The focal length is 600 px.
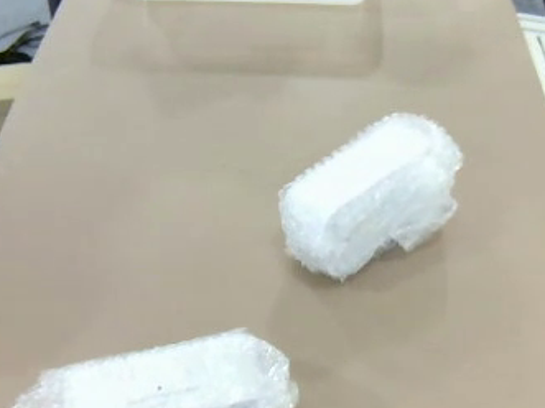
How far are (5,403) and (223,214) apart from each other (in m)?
0.250

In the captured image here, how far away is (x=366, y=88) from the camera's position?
0.631 metres

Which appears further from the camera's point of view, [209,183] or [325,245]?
[209,183]

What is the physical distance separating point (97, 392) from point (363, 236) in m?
0.227

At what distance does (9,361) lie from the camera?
452 millimetres

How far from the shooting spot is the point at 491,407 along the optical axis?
0.427 meters

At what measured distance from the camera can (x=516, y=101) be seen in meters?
0.625

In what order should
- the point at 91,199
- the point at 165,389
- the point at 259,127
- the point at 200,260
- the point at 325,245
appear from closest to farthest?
1. the point at 165,389
2. the point at 325,245
3. the point at 200,260
4. the point at 91,199
5. the point at 259,127

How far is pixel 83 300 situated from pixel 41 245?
0.244 ft

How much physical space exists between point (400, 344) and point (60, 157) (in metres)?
0.376

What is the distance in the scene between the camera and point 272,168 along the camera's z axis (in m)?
0.566

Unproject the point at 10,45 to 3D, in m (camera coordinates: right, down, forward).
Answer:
(-1.011, -0.650, 2.150)

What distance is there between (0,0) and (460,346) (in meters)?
2.541

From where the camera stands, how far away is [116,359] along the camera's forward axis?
0.374 metres

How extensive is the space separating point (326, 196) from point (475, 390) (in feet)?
0.629

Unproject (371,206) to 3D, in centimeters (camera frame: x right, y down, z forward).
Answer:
(7.4, 0.1, 44.7)

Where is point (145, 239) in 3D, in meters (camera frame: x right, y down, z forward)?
(-0.112, 0.030, 0.521)

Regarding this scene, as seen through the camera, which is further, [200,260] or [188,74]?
[188,74]

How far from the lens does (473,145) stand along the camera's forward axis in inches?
23.07

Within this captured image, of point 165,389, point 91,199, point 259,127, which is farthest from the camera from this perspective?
point 259,127

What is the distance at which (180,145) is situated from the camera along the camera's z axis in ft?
1.920

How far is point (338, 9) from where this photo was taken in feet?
2.350

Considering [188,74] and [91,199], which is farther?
[188,74]
